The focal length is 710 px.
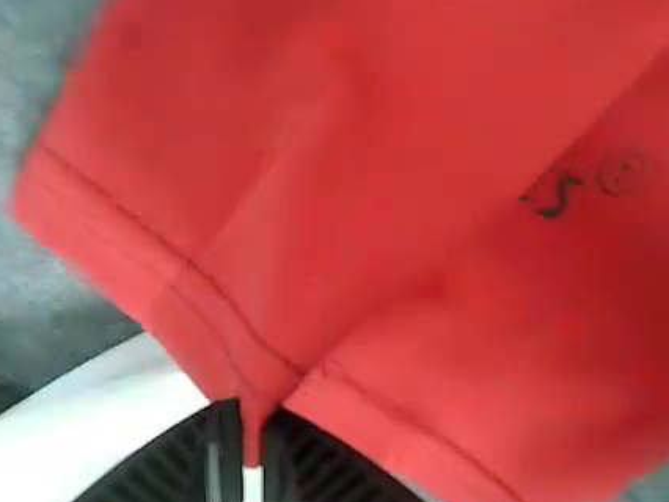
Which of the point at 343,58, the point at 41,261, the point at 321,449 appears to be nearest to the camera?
the point at 321,449

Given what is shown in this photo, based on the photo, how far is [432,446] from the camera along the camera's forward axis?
0.556 feet

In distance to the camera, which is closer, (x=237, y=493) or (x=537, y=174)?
(x=237, y=493)

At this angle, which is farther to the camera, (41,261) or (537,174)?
(41,261)

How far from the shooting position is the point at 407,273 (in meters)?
0.166

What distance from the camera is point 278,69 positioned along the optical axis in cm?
15.8

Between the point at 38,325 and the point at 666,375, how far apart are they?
16.2cm

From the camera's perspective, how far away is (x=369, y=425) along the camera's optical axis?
0.556 feet

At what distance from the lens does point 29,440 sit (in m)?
0.170

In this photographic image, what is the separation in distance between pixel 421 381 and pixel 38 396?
99 millimetres

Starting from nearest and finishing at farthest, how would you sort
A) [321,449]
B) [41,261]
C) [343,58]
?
[321,449]
[343,58]
[41,261]

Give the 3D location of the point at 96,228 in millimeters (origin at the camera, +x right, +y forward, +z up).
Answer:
(-57, 166, 5)

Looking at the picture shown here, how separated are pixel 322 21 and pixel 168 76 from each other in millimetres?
36

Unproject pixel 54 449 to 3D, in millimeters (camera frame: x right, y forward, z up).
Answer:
(-71, 172, -50)

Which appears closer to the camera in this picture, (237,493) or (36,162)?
(237,493)

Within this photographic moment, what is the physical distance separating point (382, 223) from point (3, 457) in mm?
109

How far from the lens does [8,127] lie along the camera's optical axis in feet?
0.586

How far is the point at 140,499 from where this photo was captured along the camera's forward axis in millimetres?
100

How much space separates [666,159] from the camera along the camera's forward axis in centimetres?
16.3

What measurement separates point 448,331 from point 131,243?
78 mm

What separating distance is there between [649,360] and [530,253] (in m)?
0.038

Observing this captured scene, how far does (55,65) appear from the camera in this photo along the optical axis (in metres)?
0.175

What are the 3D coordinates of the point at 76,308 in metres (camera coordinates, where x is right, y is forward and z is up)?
(-0.071, 0.192, -0.016)
